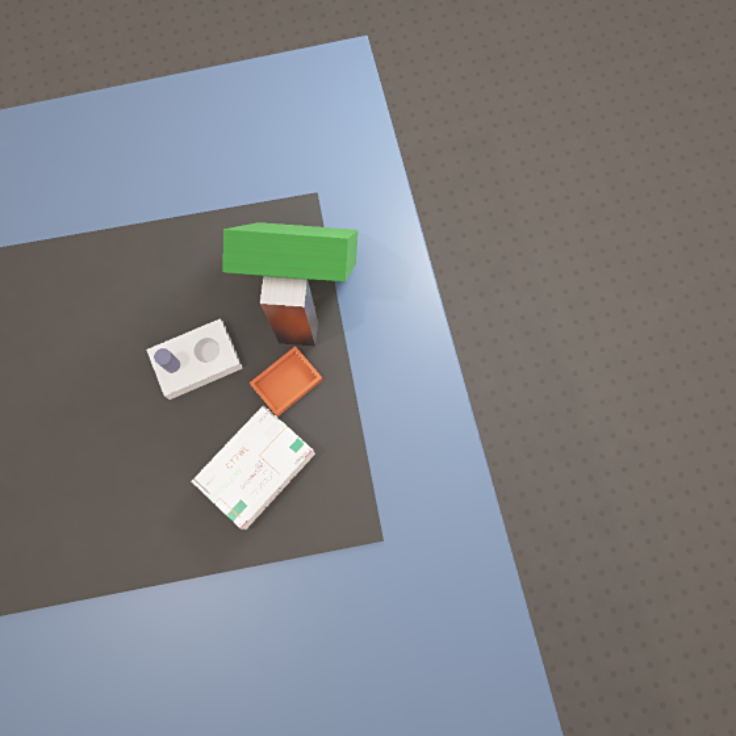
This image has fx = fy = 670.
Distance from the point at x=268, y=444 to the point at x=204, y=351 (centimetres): 14.6
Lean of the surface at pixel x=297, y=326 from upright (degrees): 0
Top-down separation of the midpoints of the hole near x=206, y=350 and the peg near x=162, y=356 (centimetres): 4.2
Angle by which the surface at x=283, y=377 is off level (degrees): 0
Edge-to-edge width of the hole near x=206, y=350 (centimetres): 3.0
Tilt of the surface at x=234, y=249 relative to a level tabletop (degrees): 29
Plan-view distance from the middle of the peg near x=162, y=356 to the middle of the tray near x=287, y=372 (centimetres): 13.1
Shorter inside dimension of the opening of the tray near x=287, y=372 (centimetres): 4.1
